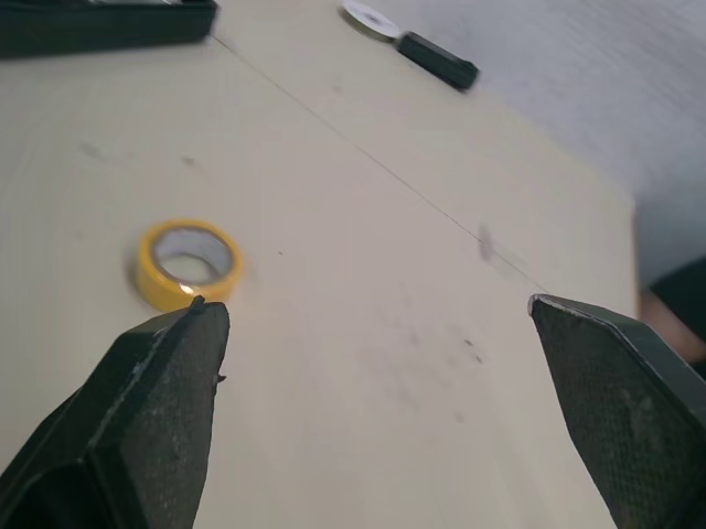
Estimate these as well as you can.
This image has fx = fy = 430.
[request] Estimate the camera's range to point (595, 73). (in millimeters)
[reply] 637 mm
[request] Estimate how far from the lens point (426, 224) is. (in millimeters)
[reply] 347 mm
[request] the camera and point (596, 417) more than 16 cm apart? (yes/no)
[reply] no
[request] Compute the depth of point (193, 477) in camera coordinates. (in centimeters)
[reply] 7.7 cm
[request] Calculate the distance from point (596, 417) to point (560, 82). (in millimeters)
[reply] 707 mm
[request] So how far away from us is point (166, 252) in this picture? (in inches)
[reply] 7.7 in
